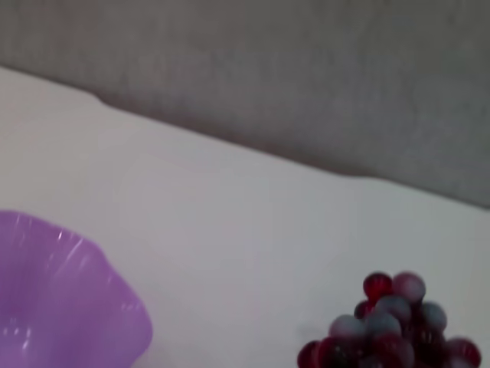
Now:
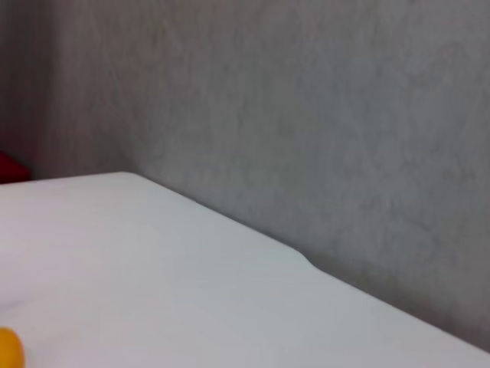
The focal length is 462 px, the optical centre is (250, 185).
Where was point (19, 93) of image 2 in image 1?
out of view
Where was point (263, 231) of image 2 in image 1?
[51, 78]
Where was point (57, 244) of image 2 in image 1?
out of view
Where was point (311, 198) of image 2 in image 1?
[91, 33]
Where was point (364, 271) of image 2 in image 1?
[155, 103]
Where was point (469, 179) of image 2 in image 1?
out of view
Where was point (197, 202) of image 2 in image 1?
out of view
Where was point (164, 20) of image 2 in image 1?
out of view
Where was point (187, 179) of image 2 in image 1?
out of view
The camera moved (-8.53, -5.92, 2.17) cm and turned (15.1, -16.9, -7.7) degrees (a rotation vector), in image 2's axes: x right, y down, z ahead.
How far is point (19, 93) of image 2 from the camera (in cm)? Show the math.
Match in image 1: out of view, so can't triangulate
Depth by eye ≈ 122.2 cm
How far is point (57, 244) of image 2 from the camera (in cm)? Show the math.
Match in image 1: out of view, so can't triangulate
Depth by eye ≈ 57.8 cm
